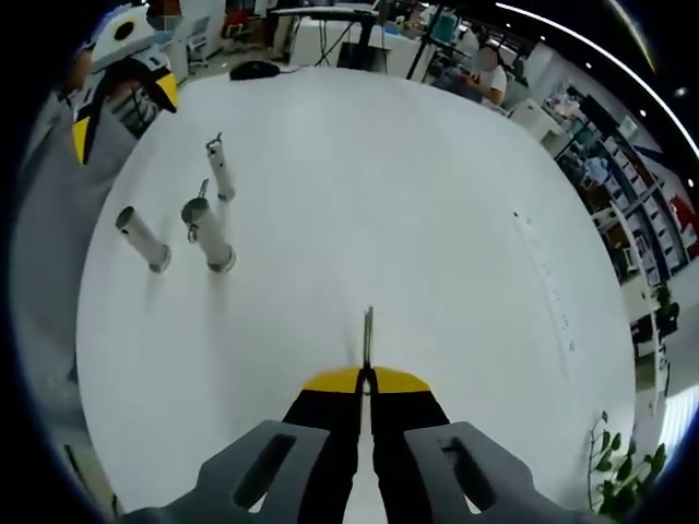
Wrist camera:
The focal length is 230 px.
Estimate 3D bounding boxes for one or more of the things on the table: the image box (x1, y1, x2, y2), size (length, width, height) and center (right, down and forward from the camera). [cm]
white metal cylinder: [181, 198, 236, 273], [2.0, 2.0, 6.5], [-9.6, -1.5, 14.0] cm

